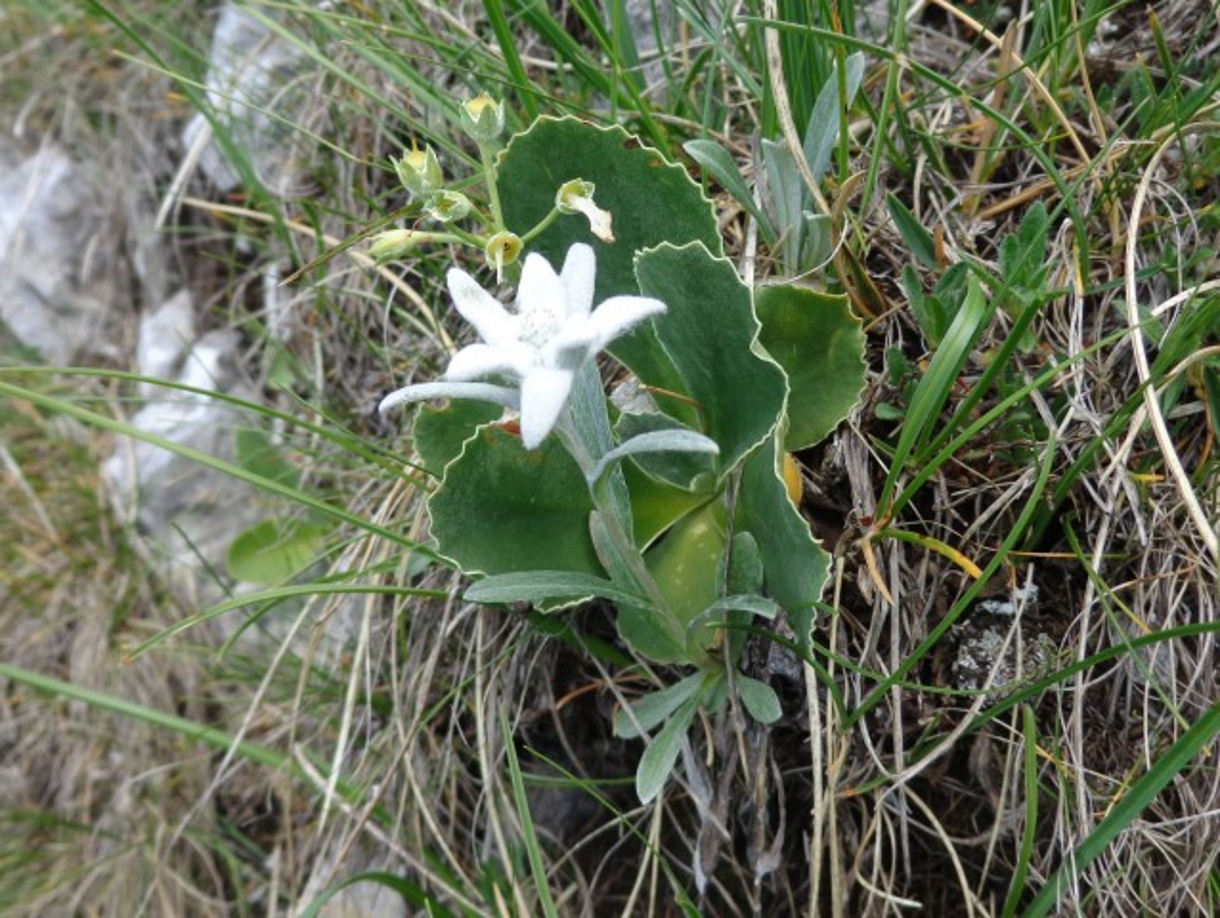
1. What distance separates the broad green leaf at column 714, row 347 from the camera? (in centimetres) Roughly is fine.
Depth: 33 centimetres.
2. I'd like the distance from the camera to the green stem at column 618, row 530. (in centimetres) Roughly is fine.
Approximately 32 centimetres.
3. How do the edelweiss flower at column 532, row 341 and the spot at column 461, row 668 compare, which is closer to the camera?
The edelweiss flower at column 532, row 341 is closest.
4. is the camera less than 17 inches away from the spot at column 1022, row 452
Yes
